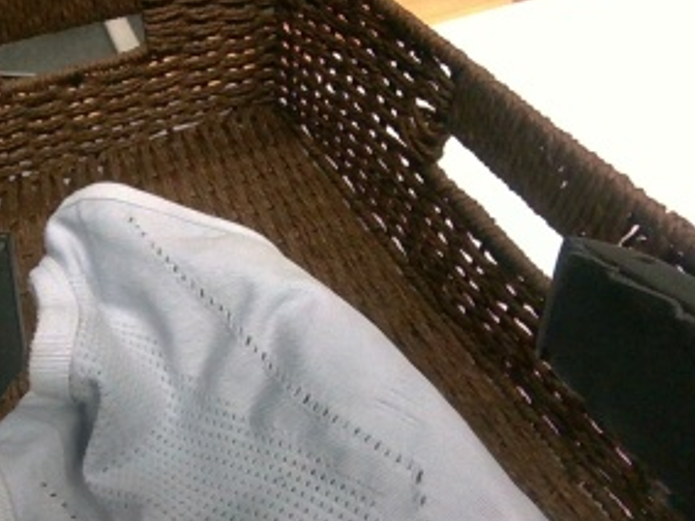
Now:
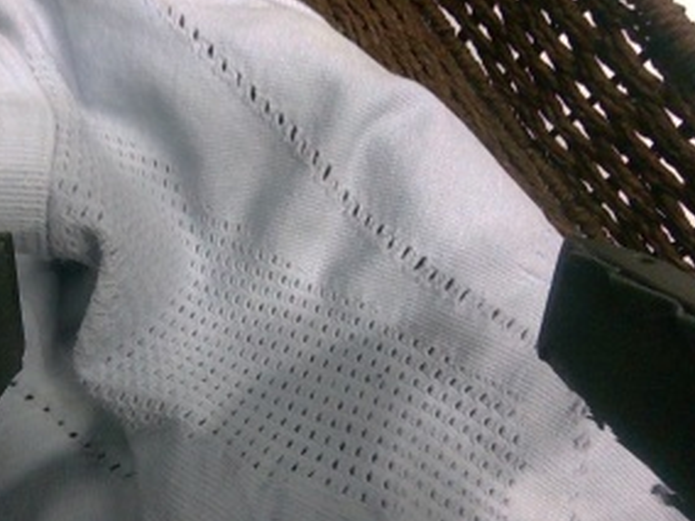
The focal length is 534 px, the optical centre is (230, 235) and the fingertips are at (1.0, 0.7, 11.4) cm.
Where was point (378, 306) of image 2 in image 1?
[284, 430]
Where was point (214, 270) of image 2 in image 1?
[182, 410]
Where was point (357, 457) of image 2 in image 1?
out of view
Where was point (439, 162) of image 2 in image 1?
[321, 331]
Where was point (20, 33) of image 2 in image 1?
[66, 260]
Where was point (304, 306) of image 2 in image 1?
[238, 433]
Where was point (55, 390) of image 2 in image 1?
[72, 495]
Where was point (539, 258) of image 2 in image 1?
[391, 393]
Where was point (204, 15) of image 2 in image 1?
[173, 246]
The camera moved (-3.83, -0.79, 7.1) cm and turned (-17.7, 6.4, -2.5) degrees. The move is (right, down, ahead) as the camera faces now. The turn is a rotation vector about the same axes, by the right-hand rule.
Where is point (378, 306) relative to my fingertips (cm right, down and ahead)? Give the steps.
Match in image 1: (284, 430)
Lens distortion: small
With the camera's turn undone = (284, 430) rotated by (17.7, -6.4, 2.5) degrees = (218, 257)
Parallax in x = 218 - 378 = -160 px
Pixels from centre = 218 - 230 = -12 px
Depth = (focal length * move right - pixels from centre * move ahead) / parallax = (534 * (-3.83) - (-12) * 7.1) / (-160) = (-2045.22 - (-85.2)) / (-160) = -1960.02 / (-160) = 12.3 cm
Right of the camera = (x - centre x) * depth / focal length = (378 - 230) * 12.3 / 534 = 3.4 cm
Down from the camera = (y - centre y) * depth / focal length = (306 - 235) * 12.3 / 534 = 1.6 cm
From the fingertips = (right, down, depth) - fingertips = (3.4, 1.6, 12.3) - (1.0, 0.7, 11.4) = (2.4, 0.9, 0.9) cm
Between the fingers? maybe
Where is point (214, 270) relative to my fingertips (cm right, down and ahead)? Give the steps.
Match in image 1: (182, 410)
Lens distortion: small
With the camera's turn undone = (182, 410) rotated by (17.7, -6.4, 2.5) degrees = (121, 237)
Parallax in x = 121 - 214 = -93 px
Pixels from centre = 121 - 230 = -109 px
Depth = (focal length * move right - pixels from centre * move ahead) / parallax = (534 * (-3.83) - (-109) * 7.1) / (-93) = (-2045.22 - (-773.9)) / (-93) = -1271.32 / (-93) = 13.7 cm
Right of the camera = (x - centre x) * depth / focal length = (214 - 230) * 13.7 / 534 = -0.4 cm
Down from the camera = (y - centre y) * depth / focal length = (270 - 235) * 13.7 / 534 = 0.9 cm
From the fingertips = (right, down, depth) - fingertips = (-0.4, 0.9, 13.7) - (1.0, 0.7, 11.4) = (-1.4, 0.2, 2.3) cm
Between the fingers? no
